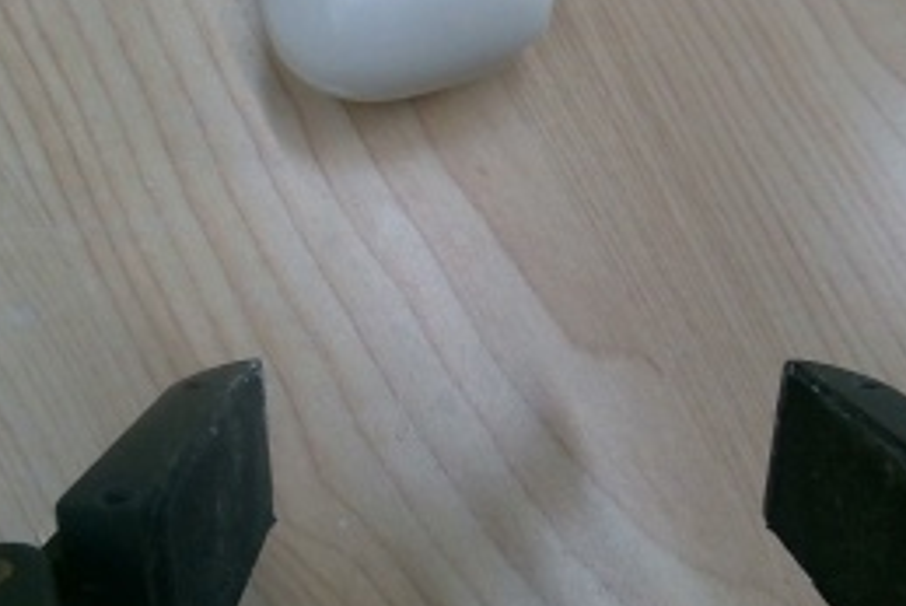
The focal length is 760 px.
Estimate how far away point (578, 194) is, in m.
0.150
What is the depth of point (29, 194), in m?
0.131
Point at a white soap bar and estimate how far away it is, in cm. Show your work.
Position in the image: (393, 22)
Edges: (267, 26), (543, 26)
Size in the image = 543 - 267 = 276 px
Physical size ≈ 4.7 cm
Depth = focal length · physical size / size in the image = 760 · 4.7 / 276 = 12.9 cm
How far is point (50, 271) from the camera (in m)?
0.130
